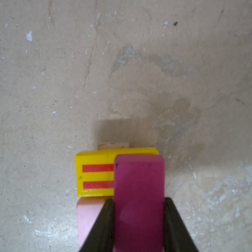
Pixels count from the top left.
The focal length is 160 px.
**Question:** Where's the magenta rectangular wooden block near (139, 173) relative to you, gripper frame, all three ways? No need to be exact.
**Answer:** 0 inches to the right, 1 inch up and 0 inches forward, gripper frame.

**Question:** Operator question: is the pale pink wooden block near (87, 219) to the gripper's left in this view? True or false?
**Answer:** True.

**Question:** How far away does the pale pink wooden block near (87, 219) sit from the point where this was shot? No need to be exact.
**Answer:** It's roughly 4 inches from the lens.

